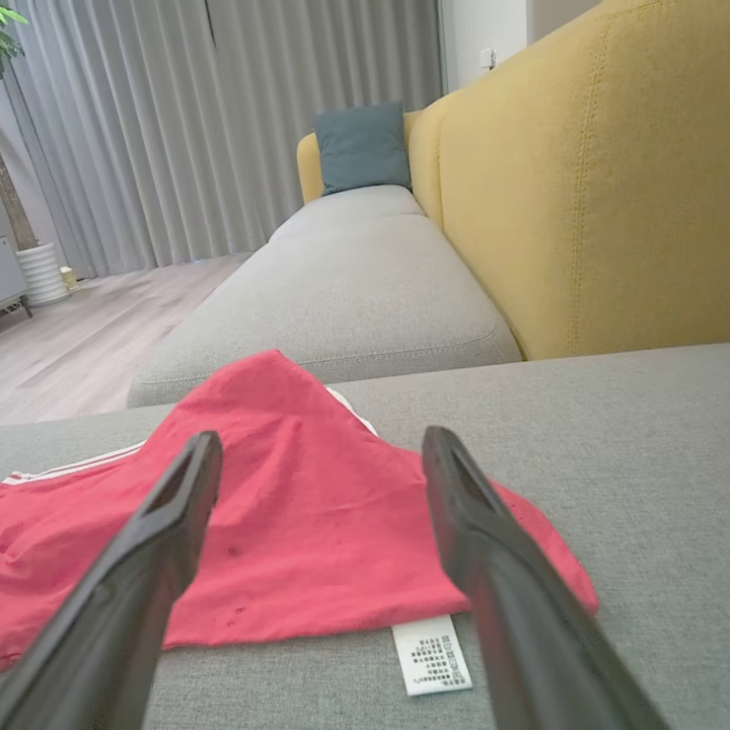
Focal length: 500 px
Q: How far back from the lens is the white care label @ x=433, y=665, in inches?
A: 8 in or so.
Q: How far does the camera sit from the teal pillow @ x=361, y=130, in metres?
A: The camera is 2.55 m from the teal pillow @ x=361, y=130.
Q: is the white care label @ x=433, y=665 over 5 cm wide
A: no
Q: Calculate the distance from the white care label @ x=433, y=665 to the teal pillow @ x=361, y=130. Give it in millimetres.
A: Just about 2809 mm.
